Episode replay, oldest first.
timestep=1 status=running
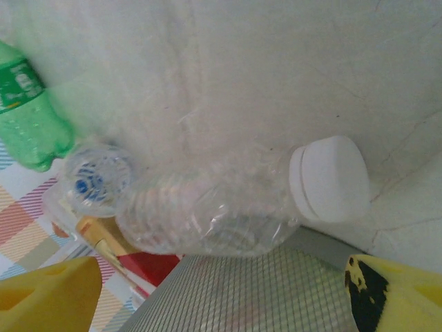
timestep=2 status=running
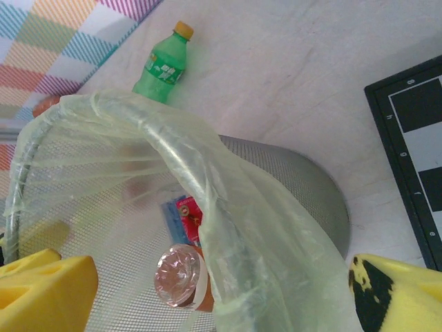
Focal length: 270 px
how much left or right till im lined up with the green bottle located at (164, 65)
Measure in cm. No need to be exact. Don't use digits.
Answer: Left nine centimetres.
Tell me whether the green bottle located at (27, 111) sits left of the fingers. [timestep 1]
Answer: Yes.
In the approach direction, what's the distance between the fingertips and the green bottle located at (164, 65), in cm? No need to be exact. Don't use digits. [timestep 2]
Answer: Forty-one centimetres.
